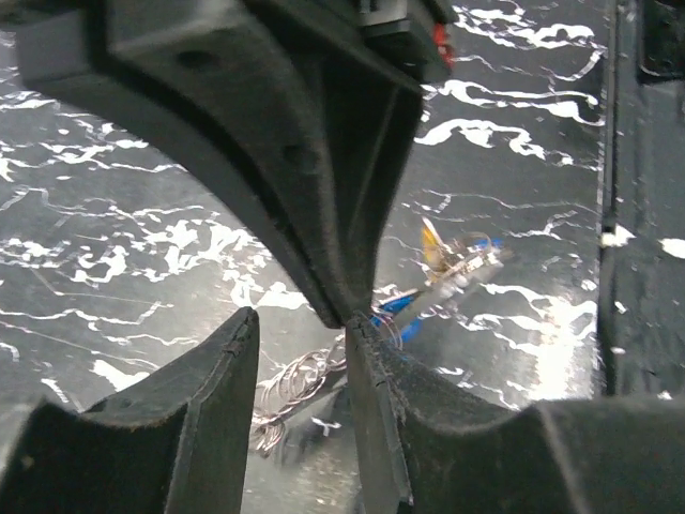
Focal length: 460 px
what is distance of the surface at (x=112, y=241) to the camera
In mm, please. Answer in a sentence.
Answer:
The camera is separated from the surface at (x=112, y=241) by 342 millimetres.
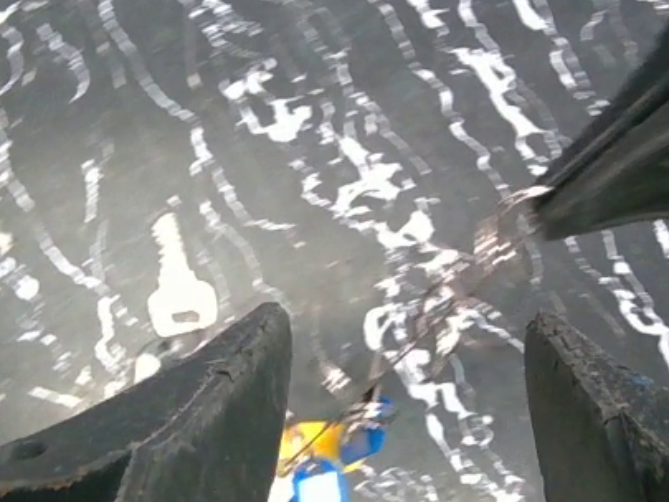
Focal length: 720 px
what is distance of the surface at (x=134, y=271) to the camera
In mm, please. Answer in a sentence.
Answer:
The camera is separated from the surface at (x=134, y=271) by 312 millimetres.
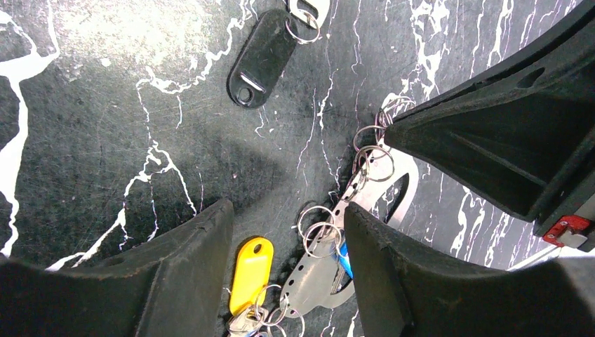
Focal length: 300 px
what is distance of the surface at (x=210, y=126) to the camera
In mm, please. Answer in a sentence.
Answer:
The camera is separated from the surface at (x=210, y=126) by 136 millimetres.
